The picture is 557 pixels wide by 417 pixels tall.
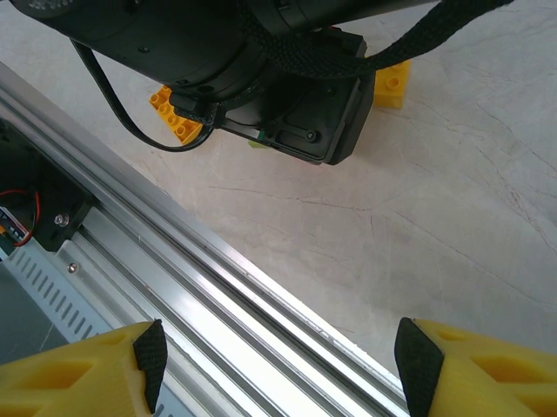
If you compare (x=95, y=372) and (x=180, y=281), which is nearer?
(x=95, y=372)

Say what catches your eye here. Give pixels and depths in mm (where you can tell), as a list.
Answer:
- orange brick (171, 115)
- aluminium rail (174, 278): 293 mm
- yellow brick (392, 82): 248 mm

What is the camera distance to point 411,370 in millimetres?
84

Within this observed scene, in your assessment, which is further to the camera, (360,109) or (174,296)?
(174,296)

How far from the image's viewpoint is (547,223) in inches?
8.48

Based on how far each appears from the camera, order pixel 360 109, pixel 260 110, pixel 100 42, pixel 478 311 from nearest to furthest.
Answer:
pixel 100 42 → pixel 260 110 → pixel 360 109 → pixel 478 311

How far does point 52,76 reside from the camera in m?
0.399

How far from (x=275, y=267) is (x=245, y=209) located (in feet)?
0.177

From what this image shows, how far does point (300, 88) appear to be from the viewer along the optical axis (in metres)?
0.162

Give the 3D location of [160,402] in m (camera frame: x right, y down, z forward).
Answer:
(-0.092, 0.156, 0.273)

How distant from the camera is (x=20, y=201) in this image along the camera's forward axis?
1.160 feet

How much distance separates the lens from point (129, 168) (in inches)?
13.14

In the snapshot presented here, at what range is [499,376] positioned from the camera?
7.0 cm

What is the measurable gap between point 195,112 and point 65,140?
29.6 centimetres

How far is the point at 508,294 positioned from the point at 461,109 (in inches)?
5.17

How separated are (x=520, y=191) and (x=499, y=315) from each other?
0.270 feet

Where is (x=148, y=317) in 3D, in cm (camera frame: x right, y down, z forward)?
(-10.8, 9.2, 29.0)

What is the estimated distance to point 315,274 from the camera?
25.5 centimetres
